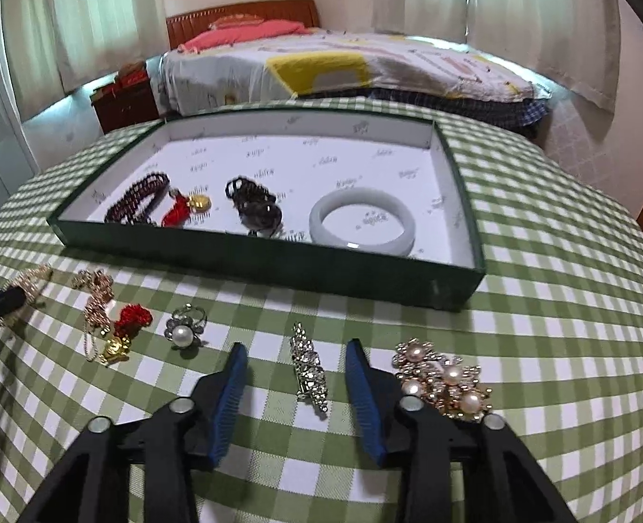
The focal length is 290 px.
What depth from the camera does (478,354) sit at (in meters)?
0.128

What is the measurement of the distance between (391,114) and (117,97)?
2123 mm

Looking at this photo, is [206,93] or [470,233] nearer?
[470,233]

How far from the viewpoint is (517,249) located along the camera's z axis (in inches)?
7.12

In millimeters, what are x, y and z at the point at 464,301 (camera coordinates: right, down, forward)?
(75, 19, 137)

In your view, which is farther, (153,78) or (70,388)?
(153,78)

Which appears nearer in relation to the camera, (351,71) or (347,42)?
(351,71)

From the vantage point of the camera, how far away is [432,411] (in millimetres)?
66

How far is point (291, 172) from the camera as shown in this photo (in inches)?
9.58

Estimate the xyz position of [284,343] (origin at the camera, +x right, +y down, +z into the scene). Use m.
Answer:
(-0.018, 0.040, 0.135)

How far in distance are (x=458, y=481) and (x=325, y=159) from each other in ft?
0.858

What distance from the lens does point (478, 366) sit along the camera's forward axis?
123 millimetres

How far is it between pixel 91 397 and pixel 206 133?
12.38 inches

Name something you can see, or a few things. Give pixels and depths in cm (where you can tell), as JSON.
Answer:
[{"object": "pearl cluster brooch", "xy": [442, 382], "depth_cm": 10.8}, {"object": "red tassel charm", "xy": [127, 328], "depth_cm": 13.1}, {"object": "green tray", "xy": [257, 257], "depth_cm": 14.5}, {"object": "crystal brooch", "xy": [309, 368], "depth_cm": 12.1}, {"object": "black bead bracelet", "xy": [254, 203]}, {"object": "white bangle", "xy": [362, 222]}]

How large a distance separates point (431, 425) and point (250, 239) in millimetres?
110

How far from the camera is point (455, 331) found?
13.8 cm

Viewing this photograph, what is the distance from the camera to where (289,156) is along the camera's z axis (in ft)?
0.868

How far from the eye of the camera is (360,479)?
91 millimetres
